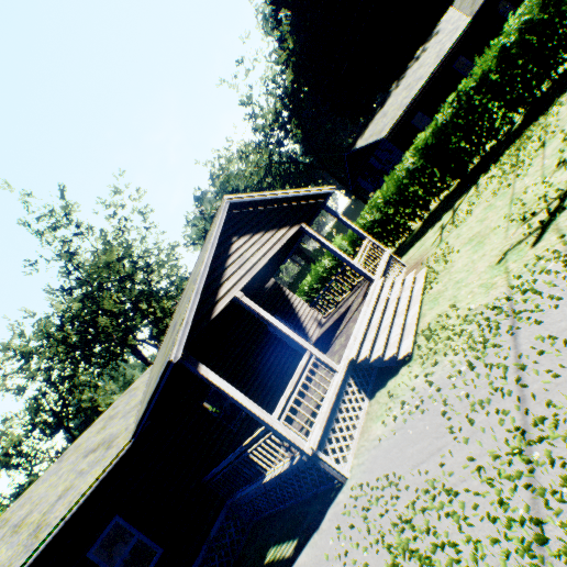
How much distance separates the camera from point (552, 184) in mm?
8395

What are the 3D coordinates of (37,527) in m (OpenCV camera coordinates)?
(-5.91, 5.88, 7.91)

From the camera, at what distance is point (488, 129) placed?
48.7ft

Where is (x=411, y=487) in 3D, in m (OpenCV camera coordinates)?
(2.02, 3.25, 5.47)

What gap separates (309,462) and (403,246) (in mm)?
13469

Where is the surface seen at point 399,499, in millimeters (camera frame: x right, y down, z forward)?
(1854, 3482, 5511)

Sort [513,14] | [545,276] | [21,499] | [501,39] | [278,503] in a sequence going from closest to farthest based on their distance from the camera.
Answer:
[545,276] < [278,503] < [21,499] < [501,39] < [513,14]

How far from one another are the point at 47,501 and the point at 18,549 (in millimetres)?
1775

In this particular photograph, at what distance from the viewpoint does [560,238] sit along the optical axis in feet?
21.8

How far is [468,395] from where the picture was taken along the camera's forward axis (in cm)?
580

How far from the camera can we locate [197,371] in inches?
291

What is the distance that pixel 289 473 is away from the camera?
8.18 m

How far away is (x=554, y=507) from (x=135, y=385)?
15.8 meters

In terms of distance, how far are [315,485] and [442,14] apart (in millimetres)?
49175

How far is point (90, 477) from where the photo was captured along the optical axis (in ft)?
28.0

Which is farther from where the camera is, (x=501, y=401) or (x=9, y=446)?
(x=9, y=446)

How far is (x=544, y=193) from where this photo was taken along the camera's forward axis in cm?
830

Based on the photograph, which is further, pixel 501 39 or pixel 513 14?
pixel 513 14

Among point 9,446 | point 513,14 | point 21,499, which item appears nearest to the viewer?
point 21,499

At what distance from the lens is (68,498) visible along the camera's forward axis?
828 centimetres

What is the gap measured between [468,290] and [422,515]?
5.34m

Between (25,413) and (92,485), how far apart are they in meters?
53.1

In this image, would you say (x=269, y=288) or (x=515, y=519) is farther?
(x=269, y=288)
